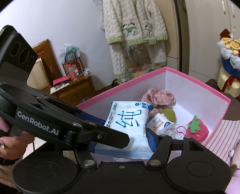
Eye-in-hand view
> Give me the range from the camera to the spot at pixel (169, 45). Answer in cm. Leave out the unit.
93.7
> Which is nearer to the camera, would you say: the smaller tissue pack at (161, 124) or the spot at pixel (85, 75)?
smaller tissue pack at (161, 124)
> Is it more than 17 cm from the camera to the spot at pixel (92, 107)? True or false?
True.
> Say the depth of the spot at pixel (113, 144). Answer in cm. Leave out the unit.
10.7
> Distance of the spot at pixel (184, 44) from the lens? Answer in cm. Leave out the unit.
75.0
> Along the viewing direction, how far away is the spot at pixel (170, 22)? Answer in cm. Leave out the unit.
75.4
